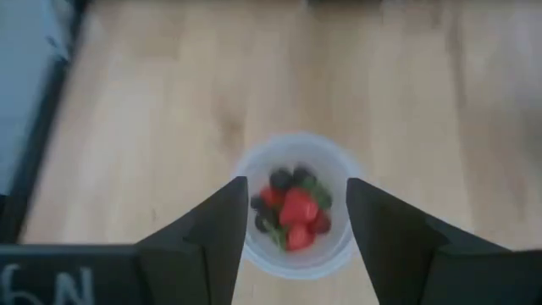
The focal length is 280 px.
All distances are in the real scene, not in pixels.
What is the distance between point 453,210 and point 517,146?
0.321ft

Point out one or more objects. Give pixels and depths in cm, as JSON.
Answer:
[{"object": "tupperware", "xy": [295, 207], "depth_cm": 24.5}]

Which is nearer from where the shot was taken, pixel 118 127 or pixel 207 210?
pixel 207 210

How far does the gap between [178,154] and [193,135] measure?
2.6 cm

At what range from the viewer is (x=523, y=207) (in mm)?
258

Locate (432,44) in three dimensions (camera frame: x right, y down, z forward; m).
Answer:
(0.189, -0.125, 0.316)

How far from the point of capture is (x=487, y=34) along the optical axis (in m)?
0.316

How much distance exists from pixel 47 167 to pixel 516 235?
0.480 metres

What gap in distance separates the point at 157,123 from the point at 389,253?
28.6 centimetres

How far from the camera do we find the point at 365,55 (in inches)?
12.52

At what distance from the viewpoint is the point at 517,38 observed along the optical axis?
31.1 cm

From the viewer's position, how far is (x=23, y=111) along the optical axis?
1.026 ft

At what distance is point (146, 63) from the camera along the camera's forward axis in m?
0.334

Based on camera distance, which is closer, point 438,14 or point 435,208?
point 435,208

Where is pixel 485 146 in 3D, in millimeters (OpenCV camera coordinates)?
(220, -5, 277)

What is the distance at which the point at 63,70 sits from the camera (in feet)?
1.080

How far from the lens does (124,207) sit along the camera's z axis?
0.282m
